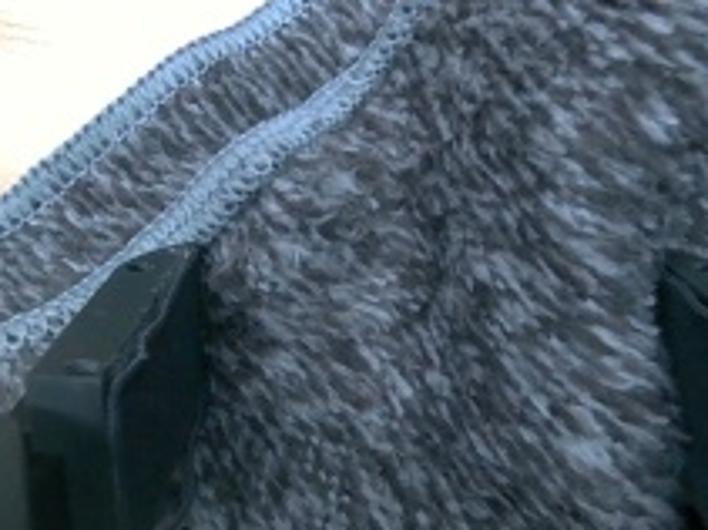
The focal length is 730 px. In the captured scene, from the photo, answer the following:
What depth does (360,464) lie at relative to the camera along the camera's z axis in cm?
8.2

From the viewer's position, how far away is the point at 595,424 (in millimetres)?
74

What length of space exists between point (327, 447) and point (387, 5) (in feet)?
0.20

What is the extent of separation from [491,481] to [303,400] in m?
0.02

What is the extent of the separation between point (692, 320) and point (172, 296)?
0.05 metres

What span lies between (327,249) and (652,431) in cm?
4.0

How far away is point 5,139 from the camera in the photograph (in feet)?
0.40

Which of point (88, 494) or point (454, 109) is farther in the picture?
point (454, 109)

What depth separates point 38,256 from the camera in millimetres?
94

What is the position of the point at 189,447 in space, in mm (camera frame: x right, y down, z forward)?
(-19, 21, 83)

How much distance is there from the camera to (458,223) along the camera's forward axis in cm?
8.4

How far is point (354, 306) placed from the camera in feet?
0.28

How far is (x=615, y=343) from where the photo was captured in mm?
76

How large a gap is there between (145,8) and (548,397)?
0.10 metres

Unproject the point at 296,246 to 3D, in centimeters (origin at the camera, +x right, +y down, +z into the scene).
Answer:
(-0.7, -0.2, 8.7)

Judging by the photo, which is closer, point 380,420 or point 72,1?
point 380,420

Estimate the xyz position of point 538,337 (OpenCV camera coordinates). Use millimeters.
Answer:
(20, 8, 78)

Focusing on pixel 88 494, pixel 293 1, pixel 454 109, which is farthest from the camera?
pixel 293 1

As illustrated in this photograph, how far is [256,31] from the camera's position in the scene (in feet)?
0.33

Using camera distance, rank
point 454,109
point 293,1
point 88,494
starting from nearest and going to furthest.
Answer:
1. point 88,494
2. point 454,109
3. point 293,1

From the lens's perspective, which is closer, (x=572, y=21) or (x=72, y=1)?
(x=572, y=21)

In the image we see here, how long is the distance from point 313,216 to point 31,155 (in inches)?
2.40

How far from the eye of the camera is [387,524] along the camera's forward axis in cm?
8.0
